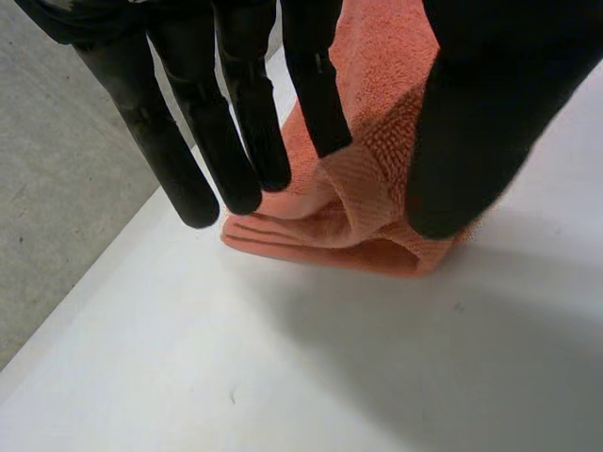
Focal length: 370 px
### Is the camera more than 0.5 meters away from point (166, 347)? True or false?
False

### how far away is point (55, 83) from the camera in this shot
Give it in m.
0.541

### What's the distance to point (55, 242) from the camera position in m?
0.563

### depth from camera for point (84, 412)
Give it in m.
0.282

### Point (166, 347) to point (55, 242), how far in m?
0.409

